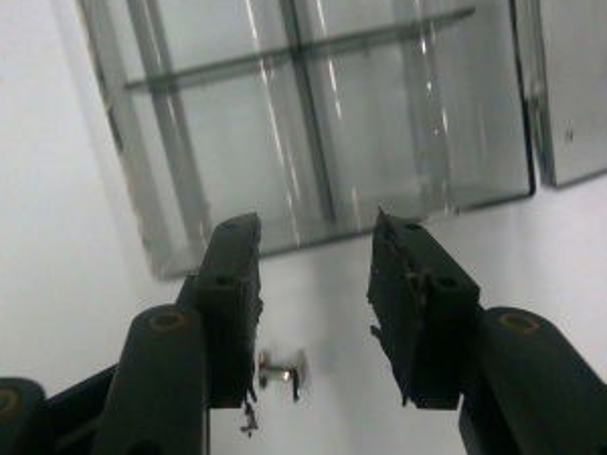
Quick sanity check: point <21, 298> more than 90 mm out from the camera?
Yep.
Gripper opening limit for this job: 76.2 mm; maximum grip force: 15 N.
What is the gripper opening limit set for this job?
The gripper opening limit is 76.2 mm.
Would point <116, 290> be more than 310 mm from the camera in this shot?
Nope.
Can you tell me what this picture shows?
A dark two-fingered gripper is open over a white surface, with a small shiny metal piece near its left finger and a clear divided box beyond it.
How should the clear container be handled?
Move it gently and avoid knocking its clear walls, since they could crack or scratch.
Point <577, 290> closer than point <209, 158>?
Nope.
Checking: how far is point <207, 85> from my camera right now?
165 mm.
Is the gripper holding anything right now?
No, its fingers are open with nothing gripped between them.
